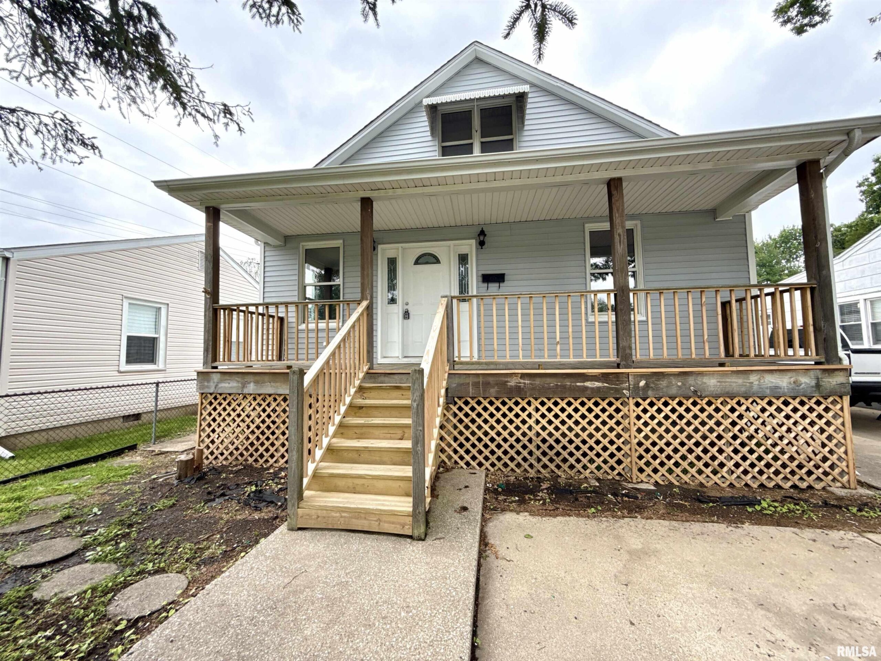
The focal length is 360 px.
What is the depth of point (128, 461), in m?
4.992
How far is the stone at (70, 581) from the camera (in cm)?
237.4
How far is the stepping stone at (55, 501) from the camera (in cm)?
370.2
